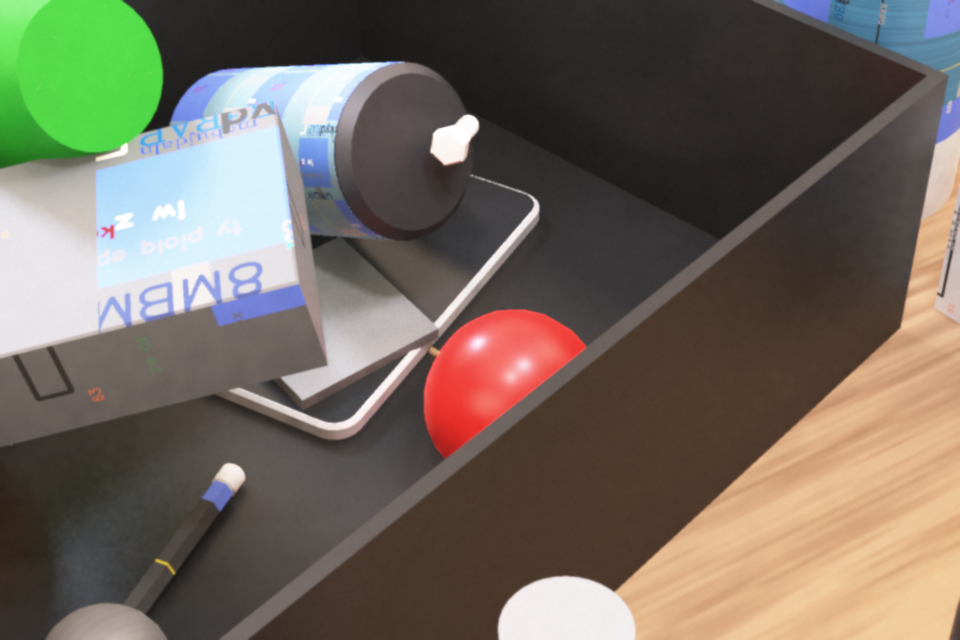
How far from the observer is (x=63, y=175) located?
601 millimetres

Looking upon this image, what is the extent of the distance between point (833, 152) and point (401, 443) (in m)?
0.190

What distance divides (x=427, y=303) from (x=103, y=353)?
0.658ft

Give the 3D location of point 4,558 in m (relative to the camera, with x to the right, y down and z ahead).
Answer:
(-0.165, 0.083, 0.642)

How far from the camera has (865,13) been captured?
710 millimetres

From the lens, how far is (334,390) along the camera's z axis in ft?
2.264

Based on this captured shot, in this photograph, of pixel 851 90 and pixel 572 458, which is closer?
pixel 572 458

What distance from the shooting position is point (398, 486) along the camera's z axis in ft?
2.185

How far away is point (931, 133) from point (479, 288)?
18.9cm

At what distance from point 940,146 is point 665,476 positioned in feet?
0.739

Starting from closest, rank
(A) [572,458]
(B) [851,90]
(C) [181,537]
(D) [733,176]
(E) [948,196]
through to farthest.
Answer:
(A) [572,458], (C) [181,537], (B) [851,90], (D) [733,176], (E) [948,196]

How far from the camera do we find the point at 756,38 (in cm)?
69.9

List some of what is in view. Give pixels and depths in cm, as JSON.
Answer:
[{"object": "bolt", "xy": [454, 140], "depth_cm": 67.1}]

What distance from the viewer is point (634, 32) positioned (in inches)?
29.21

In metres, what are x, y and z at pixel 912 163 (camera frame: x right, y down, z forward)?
(0.156, -0.056, 0.664)

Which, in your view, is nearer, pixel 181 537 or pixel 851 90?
pixel 181 537

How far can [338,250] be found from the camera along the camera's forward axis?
738mm

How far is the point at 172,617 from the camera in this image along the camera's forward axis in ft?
2.040
